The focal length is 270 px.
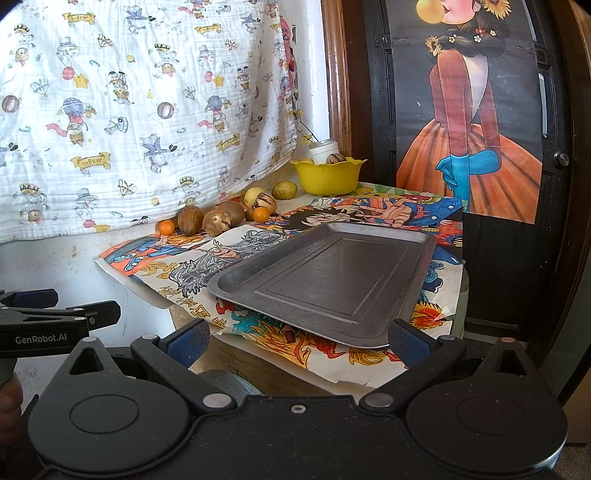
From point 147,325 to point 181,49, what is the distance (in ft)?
1.887

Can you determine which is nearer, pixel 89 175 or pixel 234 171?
pixel 89 175

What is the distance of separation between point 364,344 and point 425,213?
40.8cm

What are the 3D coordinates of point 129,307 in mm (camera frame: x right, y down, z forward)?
(-334, 105, 469)

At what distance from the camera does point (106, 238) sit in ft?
1.345

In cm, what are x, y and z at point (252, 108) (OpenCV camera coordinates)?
(-11.2, -34.8, 59.5)

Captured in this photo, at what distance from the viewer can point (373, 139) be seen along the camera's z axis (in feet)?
3.252

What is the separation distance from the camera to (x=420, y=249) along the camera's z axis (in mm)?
381

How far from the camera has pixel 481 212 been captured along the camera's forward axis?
0.869m

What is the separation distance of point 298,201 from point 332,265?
0.395 meters

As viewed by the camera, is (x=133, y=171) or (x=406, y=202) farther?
(x=406, y=202)

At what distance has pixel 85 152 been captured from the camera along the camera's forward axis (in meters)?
0.322

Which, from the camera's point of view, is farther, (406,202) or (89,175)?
(406,202)

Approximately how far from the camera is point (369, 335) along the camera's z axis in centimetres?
21.5

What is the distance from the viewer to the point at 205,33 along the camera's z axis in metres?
0.434

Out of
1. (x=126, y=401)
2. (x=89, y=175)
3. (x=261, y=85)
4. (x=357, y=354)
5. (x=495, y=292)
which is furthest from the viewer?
(x=495, y=292)

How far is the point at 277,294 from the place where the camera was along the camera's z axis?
29.1 cm

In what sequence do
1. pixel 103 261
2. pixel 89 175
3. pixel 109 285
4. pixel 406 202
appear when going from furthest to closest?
pixel 406 202 → pixel 109 285 → pixel 103 261 → pixel 89 175

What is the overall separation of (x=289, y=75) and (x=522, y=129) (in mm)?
826

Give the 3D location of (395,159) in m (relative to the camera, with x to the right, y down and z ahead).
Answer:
(0.370, -0.359, 0.976)

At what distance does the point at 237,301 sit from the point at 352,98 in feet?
2.696

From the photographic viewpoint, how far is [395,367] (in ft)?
0.560

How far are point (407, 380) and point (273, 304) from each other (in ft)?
0.687
